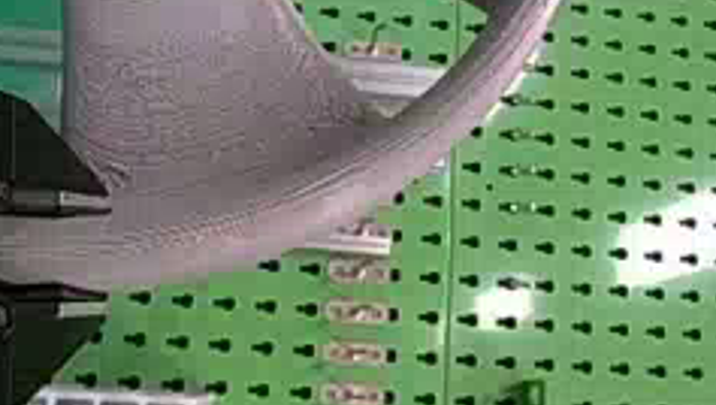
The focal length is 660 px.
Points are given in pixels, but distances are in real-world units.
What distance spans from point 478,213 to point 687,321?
30.9cm

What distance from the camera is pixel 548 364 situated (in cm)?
81.0

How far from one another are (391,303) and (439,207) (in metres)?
0.142

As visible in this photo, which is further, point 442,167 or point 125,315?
point 442,167

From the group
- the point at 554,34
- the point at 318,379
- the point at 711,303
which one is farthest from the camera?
the point at 554,34

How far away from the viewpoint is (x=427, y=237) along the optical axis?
837 millimetres

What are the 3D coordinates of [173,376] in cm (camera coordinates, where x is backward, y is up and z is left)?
(-76.2, -20.6, 21.7)

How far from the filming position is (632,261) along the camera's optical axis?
85.1 cm

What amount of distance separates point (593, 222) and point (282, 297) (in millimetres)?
420

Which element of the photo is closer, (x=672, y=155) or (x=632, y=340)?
(x=632, y=340)

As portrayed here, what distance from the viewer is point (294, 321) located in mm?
791

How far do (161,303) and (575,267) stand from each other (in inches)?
20.64

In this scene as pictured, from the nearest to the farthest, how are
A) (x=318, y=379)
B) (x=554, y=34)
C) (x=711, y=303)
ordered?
(x=318, y=379) < (x=711, y=303) < (x=554, y=34)

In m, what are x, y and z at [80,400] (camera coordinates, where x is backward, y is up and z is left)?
(-0.604, -0.187, 0.261)

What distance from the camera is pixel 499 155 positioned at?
873mm

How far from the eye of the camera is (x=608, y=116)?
0.904 m

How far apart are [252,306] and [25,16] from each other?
16.00 inches

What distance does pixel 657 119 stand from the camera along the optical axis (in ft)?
3.004

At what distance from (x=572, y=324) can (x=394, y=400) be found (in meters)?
0.249

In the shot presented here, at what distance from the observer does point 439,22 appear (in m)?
0.920

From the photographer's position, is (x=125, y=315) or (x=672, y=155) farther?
(x=672, y=155)

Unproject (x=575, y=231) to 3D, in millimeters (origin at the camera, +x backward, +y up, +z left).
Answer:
(-855, -39, -287)

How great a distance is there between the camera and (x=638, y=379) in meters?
0.809
